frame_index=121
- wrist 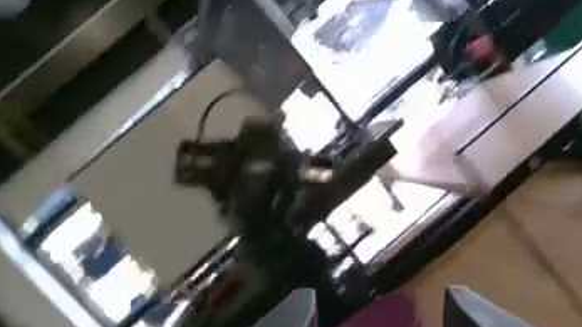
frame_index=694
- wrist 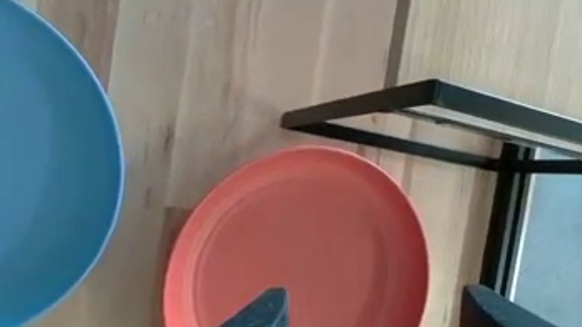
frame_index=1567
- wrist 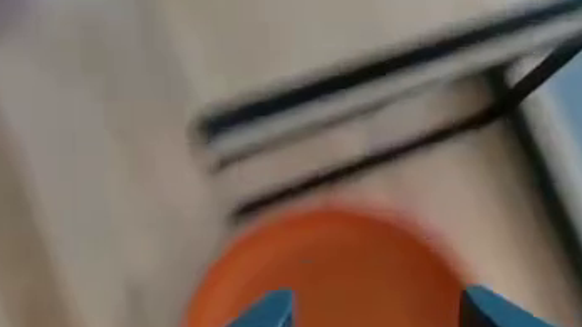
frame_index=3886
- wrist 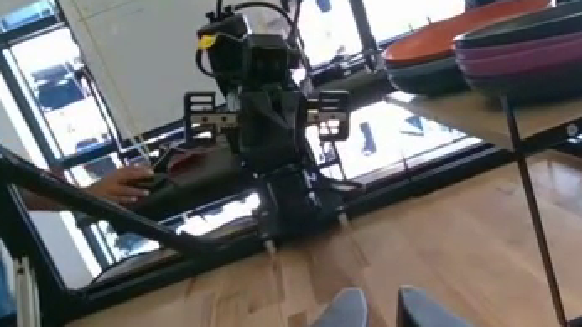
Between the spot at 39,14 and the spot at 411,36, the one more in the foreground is the spot at 411,36.
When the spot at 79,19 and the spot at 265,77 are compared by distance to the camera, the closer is the spot at 265,77.
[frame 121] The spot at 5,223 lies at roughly 11.3 ft from the camera.
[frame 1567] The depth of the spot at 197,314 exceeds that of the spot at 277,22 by 0.3 ft.
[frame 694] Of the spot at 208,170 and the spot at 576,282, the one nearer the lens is the spot at 208,170.
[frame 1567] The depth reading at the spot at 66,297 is 1.2 ft.
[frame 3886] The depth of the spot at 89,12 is 9.2 ft.
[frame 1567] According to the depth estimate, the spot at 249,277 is 1.1 ft from the camera.
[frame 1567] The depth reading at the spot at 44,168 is 1.2 ft.
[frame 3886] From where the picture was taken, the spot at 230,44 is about 2.1 ft away.
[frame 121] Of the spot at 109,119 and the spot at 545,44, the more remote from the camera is the spot at 109,119.
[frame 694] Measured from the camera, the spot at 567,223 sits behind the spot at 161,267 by 4.3 ft.
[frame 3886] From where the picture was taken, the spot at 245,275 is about 2.3 ft away.
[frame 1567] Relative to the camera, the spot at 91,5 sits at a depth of 1.3 ft.
